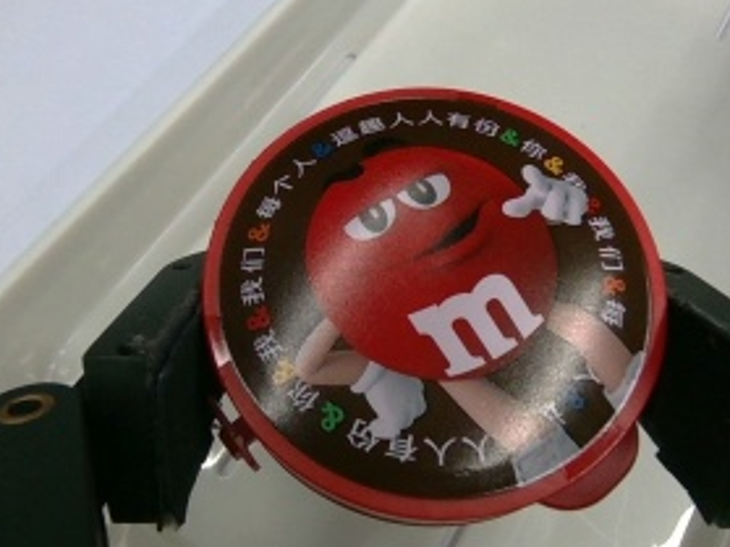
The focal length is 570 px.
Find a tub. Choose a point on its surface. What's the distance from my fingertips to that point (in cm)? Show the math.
Where the fingertips would meet: at (417, 289), depth ≈ 11.4 cm
Tub: at (435, 297), depth ≈ 6.8 cm
Ahead = object depth - fingertip depth = 6.8 - 11.4 = -4.6 cm
Right of the fingertips ≈ -0.2 cm
Down from the fingertips ≈ -0.2 cm
Distance = √(ahead² + right² + down²) = √((-4.6)² + (-0.2)² + (-0.2)²) = 4.6 cm
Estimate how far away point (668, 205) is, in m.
0.200
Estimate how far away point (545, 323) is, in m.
0.067
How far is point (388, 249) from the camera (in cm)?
7.1
